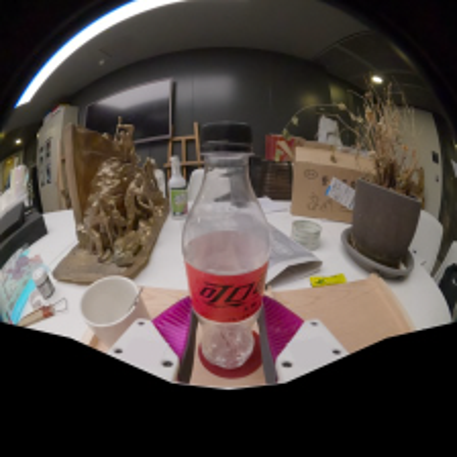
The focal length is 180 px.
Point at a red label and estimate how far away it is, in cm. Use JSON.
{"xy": [215, 296], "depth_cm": 9.4}
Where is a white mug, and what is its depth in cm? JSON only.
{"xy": [109, 307], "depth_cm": 19.3}
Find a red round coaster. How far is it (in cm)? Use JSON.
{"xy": [254, 360], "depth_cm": 17.9}
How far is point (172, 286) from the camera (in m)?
0.317
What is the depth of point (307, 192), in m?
0.619
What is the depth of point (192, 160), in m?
2.109
